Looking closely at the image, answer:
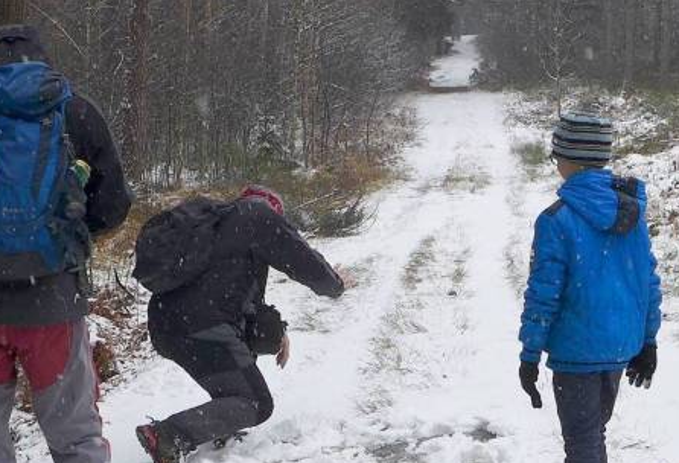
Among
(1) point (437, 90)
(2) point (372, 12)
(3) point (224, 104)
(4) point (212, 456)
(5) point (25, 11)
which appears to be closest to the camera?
(4) point (212, 456)

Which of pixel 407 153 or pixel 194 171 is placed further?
pixel 407 153

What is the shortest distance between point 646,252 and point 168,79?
16.5 meters

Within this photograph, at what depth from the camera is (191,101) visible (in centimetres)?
1985

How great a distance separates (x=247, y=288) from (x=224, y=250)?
0.84 ft

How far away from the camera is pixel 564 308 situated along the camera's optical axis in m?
3.98

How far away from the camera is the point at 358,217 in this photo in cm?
1505

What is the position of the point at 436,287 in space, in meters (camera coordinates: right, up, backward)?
(1.05, -0.61, -10.42)

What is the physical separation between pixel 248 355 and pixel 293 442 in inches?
24.0

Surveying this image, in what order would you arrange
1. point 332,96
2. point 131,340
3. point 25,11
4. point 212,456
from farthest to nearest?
1. point 332,96
2. point 131,340
3. point 25,11
4. point 212,456

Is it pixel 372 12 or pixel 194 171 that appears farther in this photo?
pixel 372 12

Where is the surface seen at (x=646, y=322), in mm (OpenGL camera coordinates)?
(1334, -395, -4151)

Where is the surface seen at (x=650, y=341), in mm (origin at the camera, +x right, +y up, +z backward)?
(1361, -483, -4164)

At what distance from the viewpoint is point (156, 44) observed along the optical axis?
20229 mm

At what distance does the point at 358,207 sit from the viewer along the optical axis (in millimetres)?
15755

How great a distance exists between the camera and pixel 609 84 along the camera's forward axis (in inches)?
1434

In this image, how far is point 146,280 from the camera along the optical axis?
5494 mm

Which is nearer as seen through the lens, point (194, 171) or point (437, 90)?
point (194, 171)

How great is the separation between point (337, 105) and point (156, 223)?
1972 centimetres

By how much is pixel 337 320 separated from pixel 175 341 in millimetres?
3673

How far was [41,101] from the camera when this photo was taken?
351cm

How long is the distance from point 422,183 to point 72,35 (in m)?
7.39

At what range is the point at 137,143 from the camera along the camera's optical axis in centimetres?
1565
